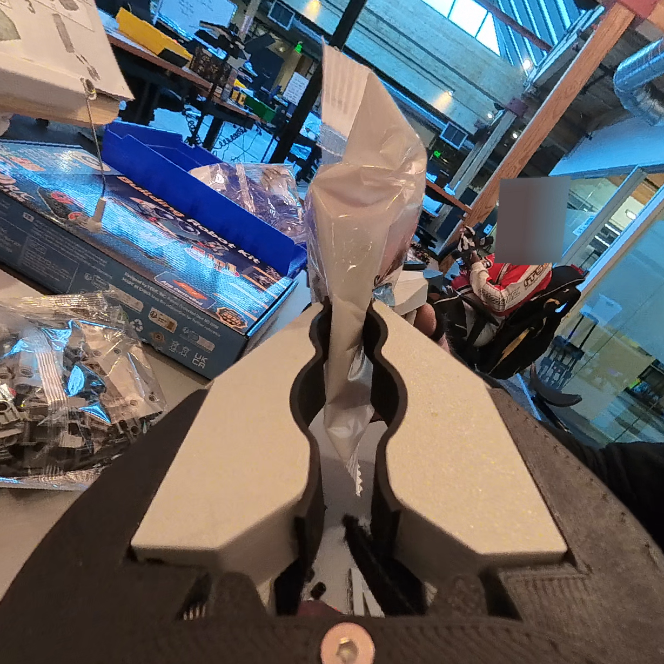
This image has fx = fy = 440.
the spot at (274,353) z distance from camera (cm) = 10.6
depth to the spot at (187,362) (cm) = 40.6
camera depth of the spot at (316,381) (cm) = 10.5
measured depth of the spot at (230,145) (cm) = 451.7
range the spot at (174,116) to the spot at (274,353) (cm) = 512.9
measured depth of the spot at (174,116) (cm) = 451.1
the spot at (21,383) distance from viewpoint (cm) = 25.8
